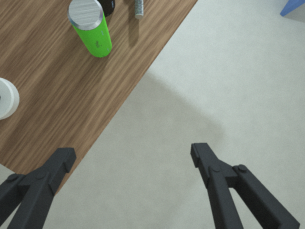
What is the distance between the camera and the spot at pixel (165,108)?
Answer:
107.2cm
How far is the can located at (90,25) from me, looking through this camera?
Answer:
25.8cm
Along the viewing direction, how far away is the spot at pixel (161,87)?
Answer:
106.8cm
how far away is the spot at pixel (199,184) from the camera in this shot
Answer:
110.1cm
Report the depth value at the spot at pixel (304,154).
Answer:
120.3cm
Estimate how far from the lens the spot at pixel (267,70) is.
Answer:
116.5cm
